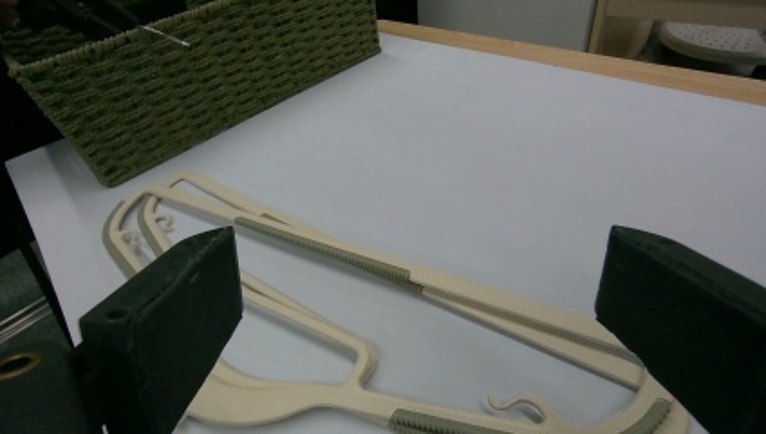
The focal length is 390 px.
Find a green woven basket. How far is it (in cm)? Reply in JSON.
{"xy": [136, 94], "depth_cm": 36.3}
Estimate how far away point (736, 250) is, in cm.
22.6
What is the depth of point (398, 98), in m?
0.432
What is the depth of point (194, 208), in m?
0.340
